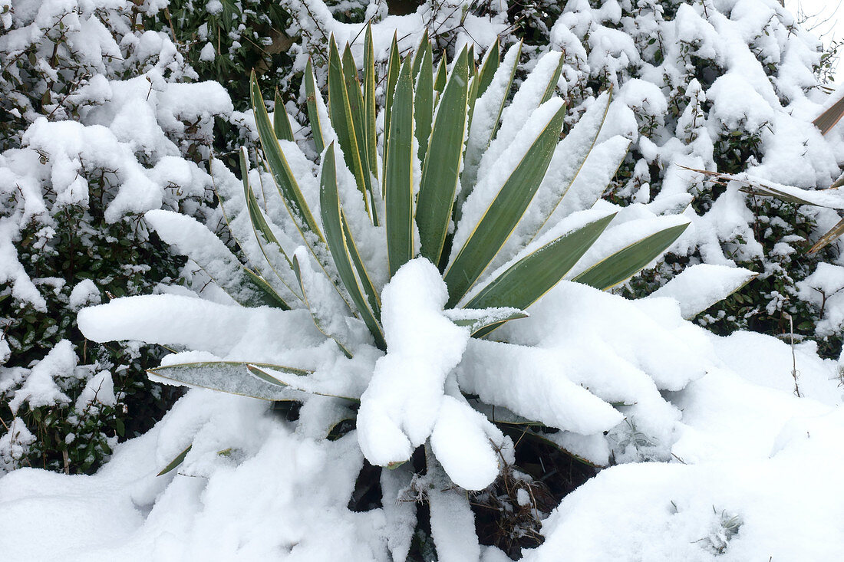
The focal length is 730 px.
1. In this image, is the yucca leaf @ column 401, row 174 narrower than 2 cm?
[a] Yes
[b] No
[b] No
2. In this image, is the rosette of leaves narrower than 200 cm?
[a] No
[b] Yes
[b] Yes
